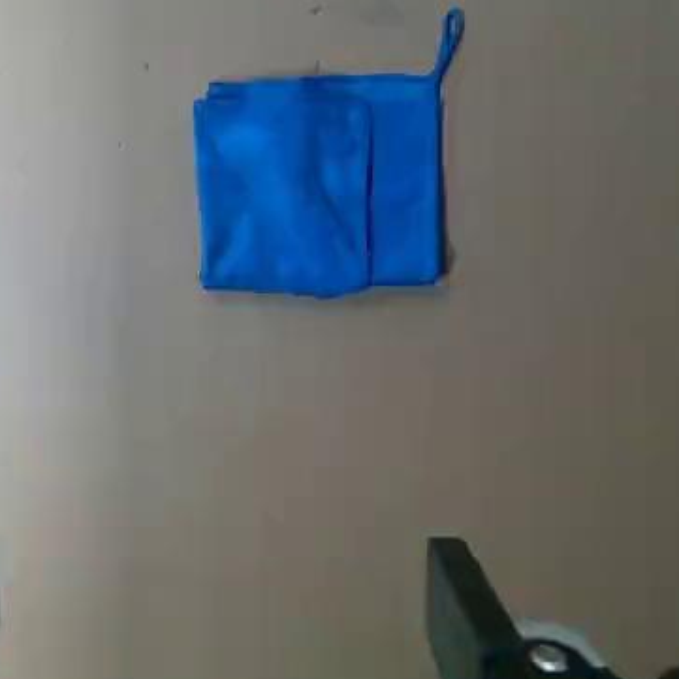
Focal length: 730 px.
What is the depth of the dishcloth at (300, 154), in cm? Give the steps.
Real size: about 17.2 cm
Edge pixels: (194, 158), (442, 151)
Size in the image = sqrt((442 - 194)^2 + (158 - 151)^2) = 248 px
Depth = focal length * real size / size in the image = 730 * 17.2 / 248 = 50.6 cm
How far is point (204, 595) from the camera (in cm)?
58.2
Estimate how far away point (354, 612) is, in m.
0.578
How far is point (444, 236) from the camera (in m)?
0.518
